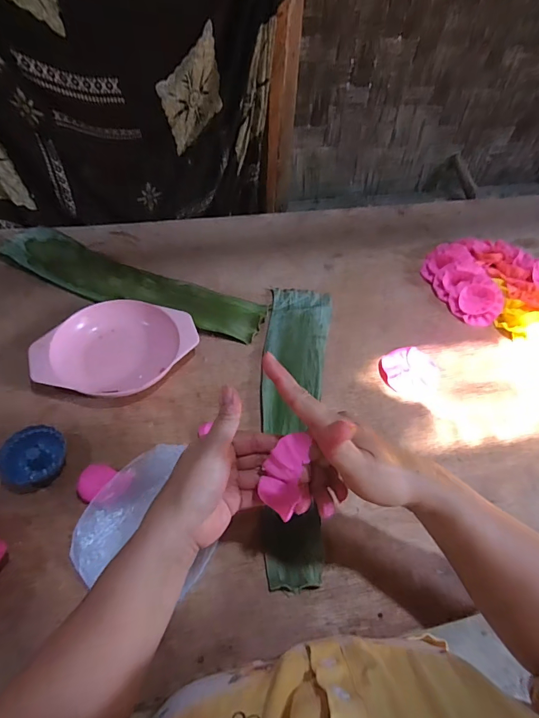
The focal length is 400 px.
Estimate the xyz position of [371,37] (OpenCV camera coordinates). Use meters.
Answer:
(0.173, -0.539, 0.696)

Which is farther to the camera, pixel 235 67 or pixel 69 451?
pixel 235 67

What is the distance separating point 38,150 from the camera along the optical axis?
1.936 feet

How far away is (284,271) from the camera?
0.642 m

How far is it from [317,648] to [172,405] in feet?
0.957

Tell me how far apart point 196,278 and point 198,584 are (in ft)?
1.356

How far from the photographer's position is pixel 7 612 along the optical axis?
1.131 feet

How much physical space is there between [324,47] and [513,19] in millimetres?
333

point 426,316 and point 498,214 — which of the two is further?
point 498,214

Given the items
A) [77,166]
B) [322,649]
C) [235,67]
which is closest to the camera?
[322,649]

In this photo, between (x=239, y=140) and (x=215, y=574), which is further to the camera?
(x=239, y=140)

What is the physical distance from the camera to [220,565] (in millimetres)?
375

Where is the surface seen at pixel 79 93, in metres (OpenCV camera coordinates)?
(-0.248, -0.347, 0.551)

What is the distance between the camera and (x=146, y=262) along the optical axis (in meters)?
0.622

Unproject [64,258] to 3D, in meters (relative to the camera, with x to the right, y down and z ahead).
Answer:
(-0.306, -0.149, 0.618)

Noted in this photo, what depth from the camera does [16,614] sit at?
34.5 centimetres

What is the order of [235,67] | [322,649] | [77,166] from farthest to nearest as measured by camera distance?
1. [77,166]
2. [235,67]
3. [322,649]

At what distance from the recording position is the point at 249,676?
0.911 feet

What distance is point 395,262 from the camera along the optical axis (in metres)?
0.671

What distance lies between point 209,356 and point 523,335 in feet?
1.425

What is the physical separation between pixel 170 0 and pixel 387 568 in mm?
684

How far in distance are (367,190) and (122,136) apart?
52.6 cm

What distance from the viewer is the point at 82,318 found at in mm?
502
